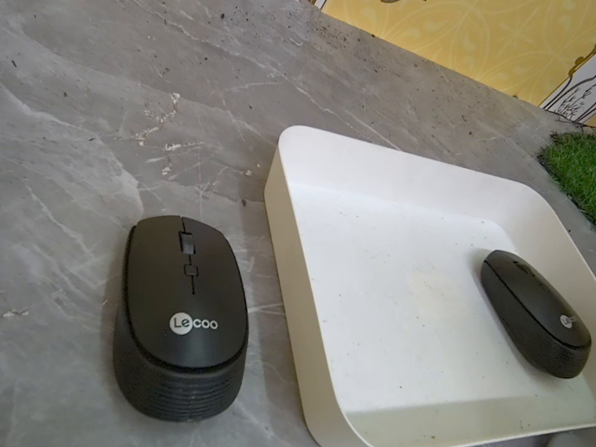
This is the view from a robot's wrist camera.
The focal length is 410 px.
Q: the black mouse at pixel (545, 327), width
In cm, please.
A: 4.6 centimeters
